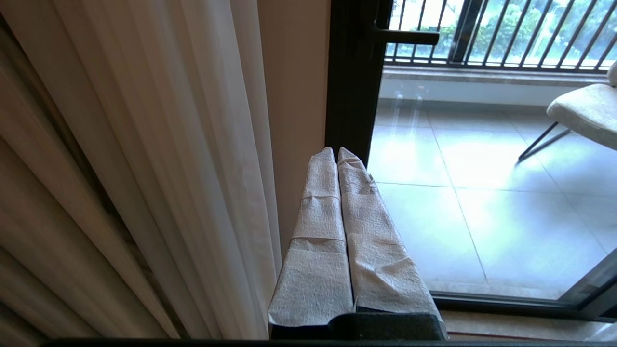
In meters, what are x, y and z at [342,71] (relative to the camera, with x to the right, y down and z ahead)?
(0.061, -0.213, 0.594)

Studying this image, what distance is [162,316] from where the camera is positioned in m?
0.757

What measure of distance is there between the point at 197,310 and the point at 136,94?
629 mm

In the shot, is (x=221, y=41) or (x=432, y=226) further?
(x=432, y=226)

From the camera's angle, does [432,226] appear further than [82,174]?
Yes

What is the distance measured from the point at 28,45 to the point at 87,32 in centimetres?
6.4

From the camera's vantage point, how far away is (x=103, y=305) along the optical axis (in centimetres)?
68.1

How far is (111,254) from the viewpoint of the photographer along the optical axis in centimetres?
58.2

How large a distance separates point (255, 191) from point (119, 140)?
22.1cm

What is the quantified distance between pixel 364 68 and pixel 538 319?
1230 millimetres

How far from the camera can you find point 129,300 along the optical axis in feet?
2.317

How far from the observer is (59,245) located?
0.535 m

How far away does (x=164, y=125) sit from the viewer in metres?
0.410

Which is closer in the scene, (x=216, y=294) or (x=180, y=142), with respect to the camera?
(x=180, y=142)

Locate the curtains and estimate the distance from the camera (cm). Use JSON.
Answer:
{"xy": [145, 145], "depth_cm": 45.0}

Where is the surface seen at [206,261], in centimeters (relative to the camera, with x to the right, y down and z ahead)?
(-20.7, 15.4, 62.7)

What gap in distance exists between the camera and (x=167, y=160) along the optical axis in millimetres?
450

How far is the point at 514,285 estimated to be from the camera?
1.297m
